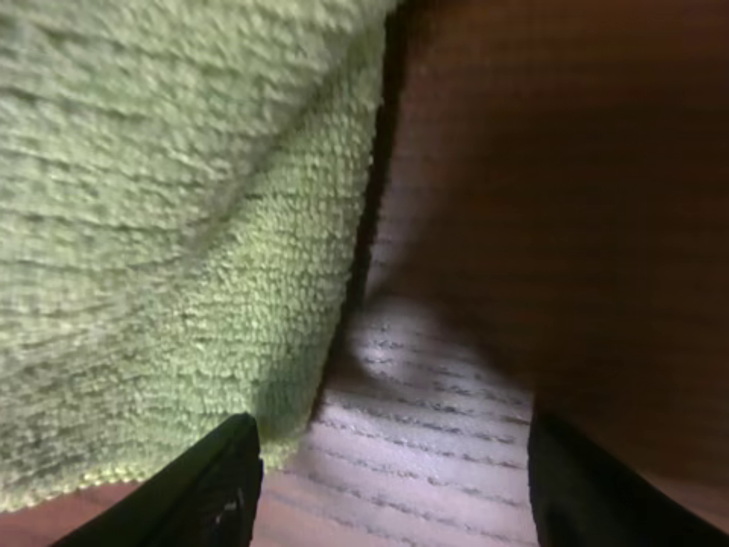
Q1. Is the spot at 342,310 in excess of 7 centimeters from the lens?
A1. yes

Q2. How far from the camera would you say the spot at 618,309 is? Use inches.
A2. about 3.3 inches

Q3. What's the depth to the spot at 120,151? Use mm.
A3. about 76 millimeters

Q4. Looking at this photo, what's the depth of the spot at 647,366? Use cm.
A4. about 8.4 centimeters

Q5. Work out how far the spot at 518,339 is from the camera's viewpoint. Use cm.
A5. about 9.1 centimeters

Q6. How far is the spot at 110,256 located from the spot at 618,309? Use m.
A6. about 0.088 meters

